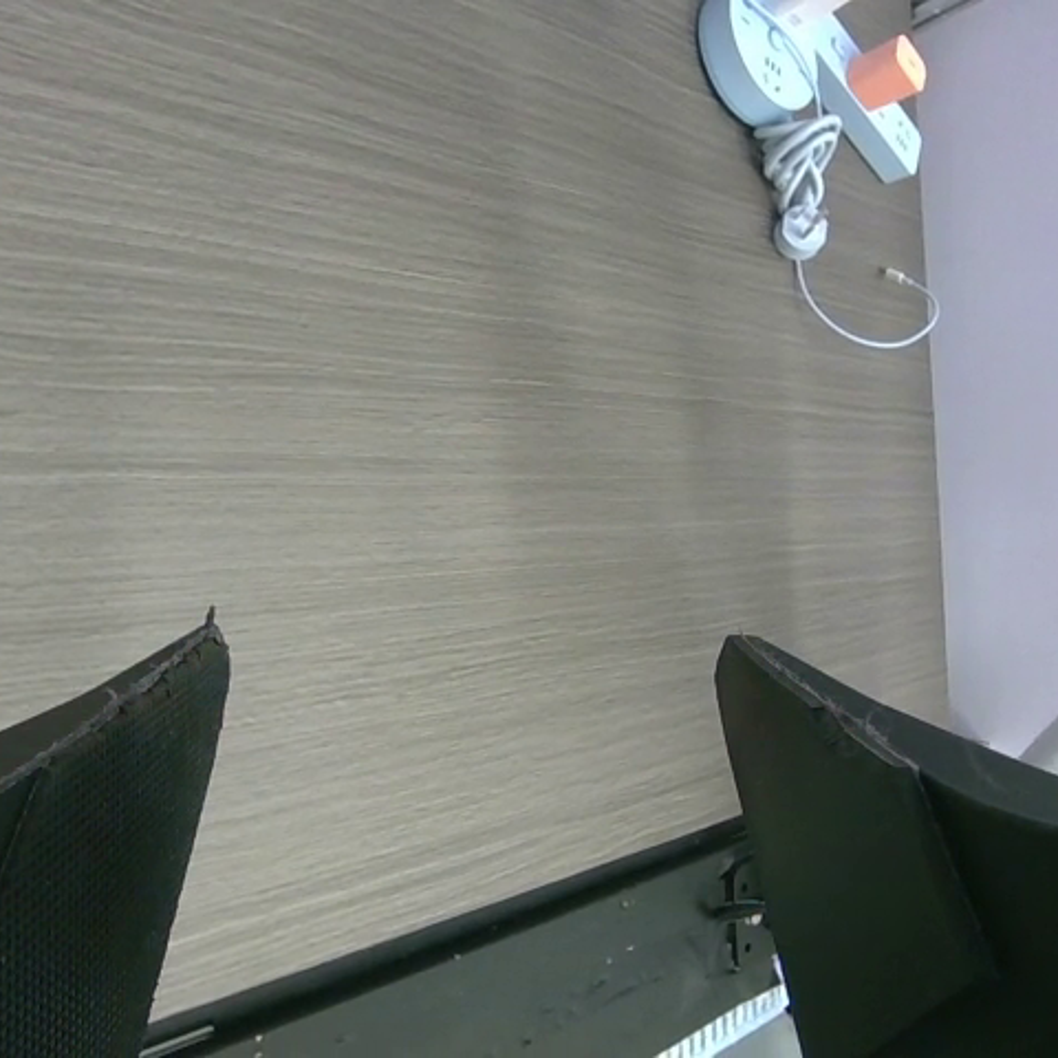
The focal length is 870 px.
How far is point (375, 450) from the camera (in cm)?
42.7
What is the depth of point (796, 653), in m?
0.644
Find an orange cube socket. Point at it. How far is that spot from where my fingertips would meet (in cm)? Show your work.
Where the fingertips would meet: at (478, 640), depth ≈ 14.9 cm
Orange cube socket: at (884, 76), depth ≈ 65.6 cm
Ahead = object depth - fingertip depth = 65.6 - 14.9 = 50.7 cm
Right of the fingertips ≈ 30.0 cm
Down from the fingertips ≈ -36.9 cm
Distance = √(ahead² + right² + down²) = √(50.7² + 30.0² + (-36.9)²) = 69.5 cm
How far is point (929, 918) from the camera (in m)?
0.080
